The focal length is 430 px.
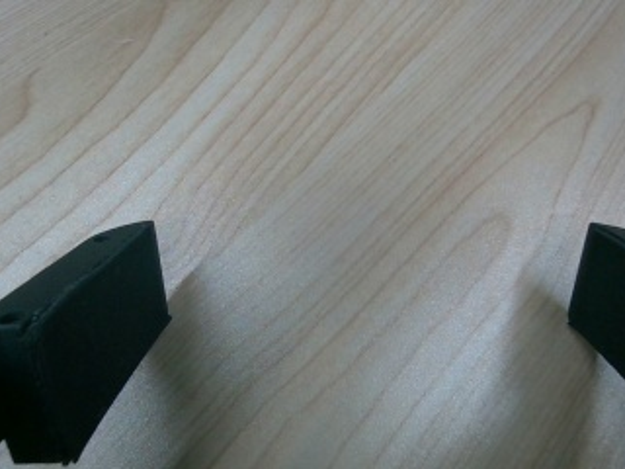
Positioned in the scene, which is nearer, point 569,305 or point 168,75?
point 569,305

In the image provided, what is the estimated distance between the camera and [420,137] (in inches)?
4.52

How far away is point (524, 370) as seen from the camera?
0.09 meters

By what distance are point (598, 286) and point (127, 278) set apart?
0.09 metres

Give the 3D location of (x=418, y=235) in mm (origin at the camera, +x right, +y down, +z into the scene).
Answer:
(26, 0, 103)

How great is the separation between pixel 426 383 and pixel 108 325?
6.3 cm

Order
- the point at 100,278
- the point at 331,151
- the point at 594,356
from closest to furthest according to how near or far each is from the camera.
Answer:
the point at 100,278, the point at 594,356, the point at 331,151

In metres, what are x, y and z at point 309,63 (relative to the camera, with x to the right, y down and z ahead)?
(-0.001, -0.051, 0.128)

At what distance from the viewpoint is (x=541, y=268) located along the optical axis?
98 mm

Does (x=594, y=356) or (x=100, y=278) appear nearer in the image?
(x=100, y=278)

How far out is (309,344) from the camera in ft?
0.31

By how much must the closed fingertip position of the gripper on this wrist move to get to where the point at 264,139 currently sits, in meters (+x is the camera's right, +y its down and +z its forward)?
(-0.028, -0.033, 0.004)

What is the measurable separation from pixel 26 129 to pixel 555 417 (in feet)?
0.49

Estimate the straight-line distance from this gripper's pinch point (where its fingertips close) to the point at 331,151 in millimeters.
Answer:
32

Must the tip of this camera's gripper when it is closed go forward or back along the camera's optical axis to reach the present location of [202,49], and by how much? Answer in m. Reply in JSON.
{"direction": "forward", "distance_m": 0.019}

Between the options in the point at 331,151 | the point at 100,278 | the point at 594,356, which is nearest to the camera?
the point at 100,278

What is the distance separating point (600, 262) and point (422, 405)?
44 mm

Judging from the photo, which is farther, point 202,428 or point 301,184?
point 301,184

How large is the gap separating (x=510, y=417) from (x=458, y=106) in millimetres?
82

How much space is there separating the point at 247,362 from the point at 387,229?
0.148 feet

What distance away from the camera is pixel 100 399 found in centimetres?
6.7

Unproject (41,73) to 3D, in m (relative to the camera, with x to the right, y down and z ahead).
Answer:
(-0.080, -0.048, 0.130)

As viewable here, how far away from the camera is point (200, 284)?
10.1 centimetres

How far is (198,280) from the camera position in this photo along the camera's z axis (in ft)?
0.33

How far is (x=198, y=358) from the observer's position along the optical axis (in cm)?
9.4

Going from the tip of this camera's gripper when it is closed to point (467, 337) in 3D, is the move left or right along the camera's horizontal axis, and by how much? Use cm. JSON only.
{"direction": "right", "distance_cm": 1.9}

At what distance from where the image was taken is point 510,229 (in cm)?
10.2
